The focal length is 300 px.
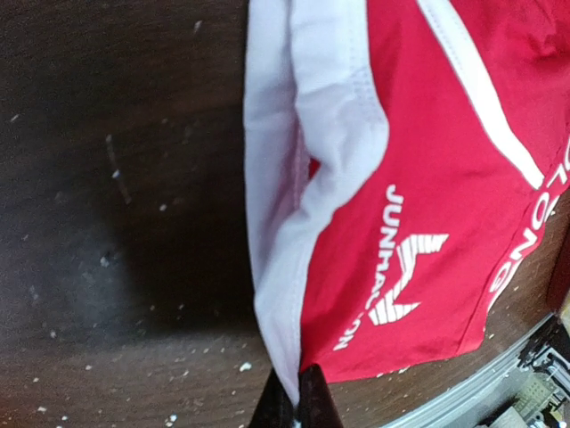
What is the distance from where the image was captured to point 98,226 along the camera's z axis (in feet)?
0.225

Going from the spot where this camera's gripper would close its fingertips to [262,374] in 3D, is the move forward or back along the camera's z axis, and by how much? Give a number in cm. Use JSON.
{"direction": "forward", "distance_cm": 2.4}

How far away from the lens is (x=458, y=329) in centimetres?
14.8

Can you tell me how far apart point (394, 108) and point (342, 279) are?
5.0 centimetres

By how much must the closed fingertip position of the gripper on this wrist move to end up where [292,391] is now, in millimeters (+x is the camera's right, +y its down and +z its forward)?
(-1, -6, -20)

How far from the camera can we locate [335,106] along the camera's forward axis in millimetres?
64

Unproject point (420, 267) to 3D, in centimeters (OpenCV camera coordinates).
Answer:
(4.8, 1.7, 10.4)

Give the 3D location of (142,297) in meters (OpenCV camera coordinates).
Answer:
(-0.046, 0.023, 0.082)

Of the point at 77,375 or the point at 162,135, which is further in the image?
the point at 77,375

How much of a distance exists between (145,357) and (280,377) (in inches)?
2.06

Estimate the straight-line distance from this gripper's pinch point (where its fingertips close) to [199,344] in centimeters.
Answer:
3.6

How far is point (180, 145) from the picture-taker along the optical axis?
0.224 feet

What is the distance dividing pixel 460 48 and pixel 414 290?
0.088m

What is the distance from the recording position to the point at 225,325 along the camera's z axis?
98mm

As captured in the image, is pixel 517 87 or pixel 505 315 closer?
pixel 517 87

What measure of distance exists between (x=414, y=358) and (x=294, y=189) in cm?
12.5

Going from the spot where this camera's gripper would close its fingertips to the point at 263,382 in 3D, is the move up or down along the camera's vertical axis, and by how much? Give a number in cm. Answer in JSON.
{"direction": "down", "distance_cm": 1.9}

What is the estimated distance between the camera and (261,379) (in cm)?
11.9

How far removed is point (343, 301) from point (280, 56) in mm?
69

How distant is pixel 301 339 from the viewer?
85 millimetres

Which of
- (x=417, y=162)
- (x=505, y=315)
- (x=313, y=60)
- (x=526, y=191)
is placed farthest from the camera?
(x=505, y=315)

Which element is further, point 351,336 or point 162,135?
point 351,336

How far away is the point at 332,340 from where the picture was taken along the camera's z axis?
0.091 metres

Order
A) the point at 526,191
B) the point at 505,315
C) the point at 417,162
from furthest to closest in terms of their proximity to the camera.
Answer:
the point at 505,315 > the point at 526,191 > the point at 417,162

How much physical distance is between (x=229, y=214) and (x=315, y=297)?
0.111 ft

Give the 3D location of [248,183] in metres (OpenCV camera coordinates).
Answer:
(-0.011, -0.010, 0.074)

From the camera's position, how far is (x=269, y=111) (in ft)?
0.219
